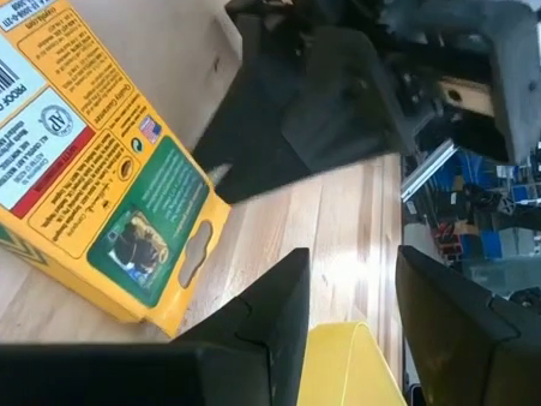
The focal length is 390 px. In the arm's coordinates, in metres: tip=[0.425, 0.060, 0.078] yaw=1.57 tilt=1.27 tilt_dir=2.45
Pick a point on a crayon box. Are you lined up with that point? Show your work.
Crayon box: pixel (77, 154)
Spot straight below the gripper: (152, 290)
Error right in the picture ≈ -0.042 m
Error up in the picture ≈ 0.034 m
Picture right, in the arm's axes = (cos(yaw), sin(yaw)) = (cos(1.57), sin(1.57)) = (0.001, 1.000)
Picture up, in the arm's axes = (-sin(yaw), cos(yaw)) = (-1.000, 0.001)
Move = error right * picture right + error up * picture up = -0.042 * (0.001, 1.000) + 0.034 * (-1.000, 0.001) = (-0.034, -0.042) m
New position = tip + move = (0.425, 0.060) + (-0.034, -0.042) = (0.391, 0.018) m
Distance to move = sqrt((-0.034)^2 + (-0.042)^2) = 0.054 m
Lined up (within 0.02 m)? 0.054 >= 0.02, so no
